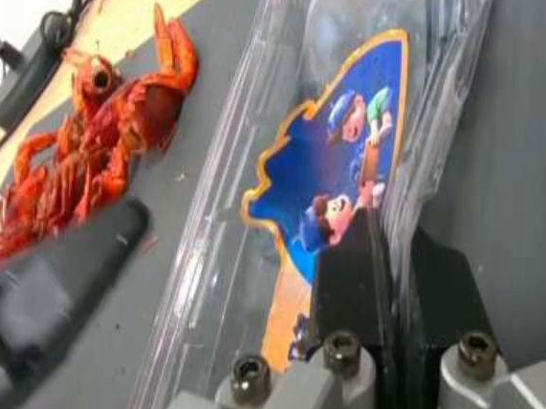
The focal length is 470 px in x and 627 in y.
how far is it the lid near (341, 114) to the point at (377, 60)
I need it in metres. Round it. About 0.02 metres.
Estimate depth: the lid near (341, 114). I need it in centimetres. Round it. About 16 centimetres.
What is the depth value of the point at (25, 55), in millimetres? About 695 millimetres.
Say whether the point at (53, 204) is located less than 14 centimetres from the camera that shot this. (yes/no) No.
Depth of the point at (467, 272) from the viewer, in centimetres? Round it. About 10 centimetres.
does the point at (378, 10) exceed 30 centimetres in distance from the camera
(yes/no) No.
